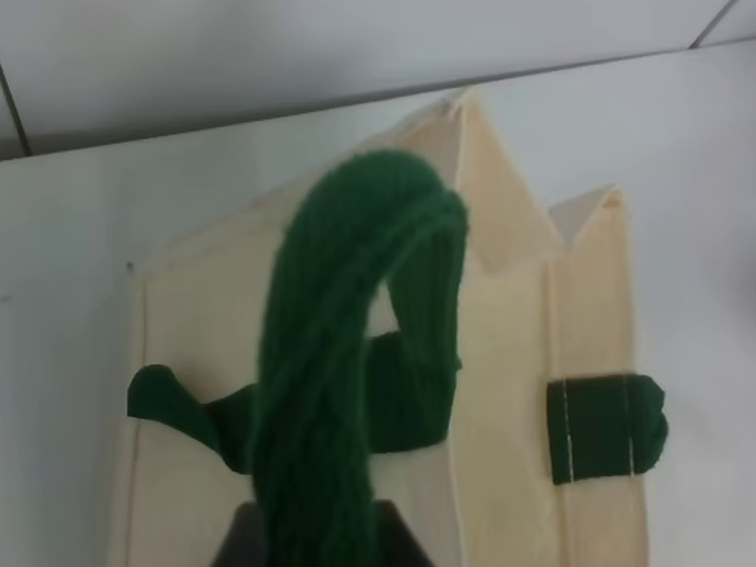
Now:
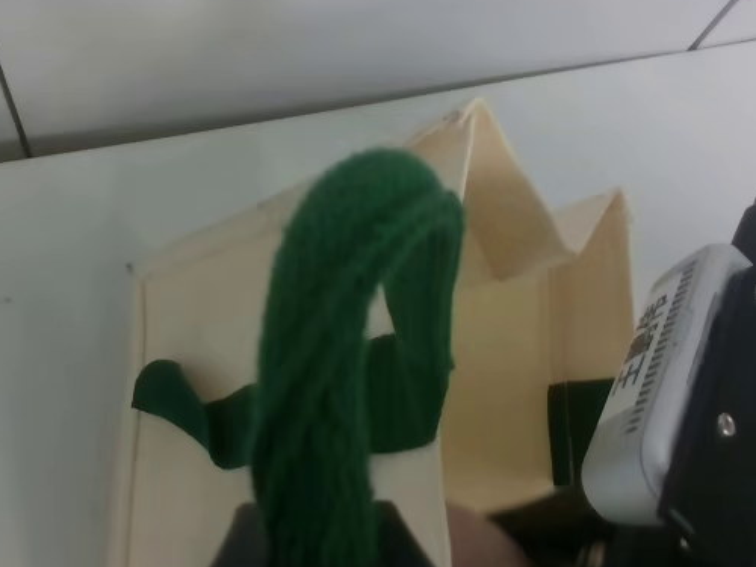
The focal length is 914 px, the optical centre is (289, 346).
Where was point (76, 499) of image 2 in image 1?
[75, 498]
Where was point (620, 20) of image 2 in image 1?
[620, 19]
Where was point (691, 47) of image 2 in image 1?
[692, 45]
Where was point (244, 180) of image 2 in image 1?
[243, 179]
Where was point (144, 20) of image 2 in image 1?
[143, 19]
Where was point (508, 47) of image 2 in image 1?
[508, 46]
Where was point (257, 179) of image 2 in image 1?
[257, 178]
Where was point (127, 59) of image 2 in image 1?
[126, 58]
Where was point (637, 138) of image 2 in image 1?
[636, 137]
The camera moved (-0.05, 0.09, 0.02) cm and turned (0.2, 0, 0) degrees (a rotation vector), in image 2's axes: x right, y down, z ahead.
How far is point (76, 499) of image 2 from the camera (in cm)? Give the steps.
Match in image 1: (75, 498)
Lens distortion: small
Without the rotation = (75, 498) rotated by (-0.2, 0, 0) degrees = (75, 501)
Shift in y = 501 - 499 = 2 px, too small to triangulate
Depth ≈ 46.8 cm
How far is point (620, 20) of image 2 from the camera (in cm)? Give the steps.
Match in image 1: (620, 19)
Lens distortion: small
Without the rotation = (620, 19) rotated by (-0.2, 0, 0) degrees = (620, 23)
Shift in y = 23 - 20 = 3 px, too small to triangulate
Depth ≈ 52.6 cm
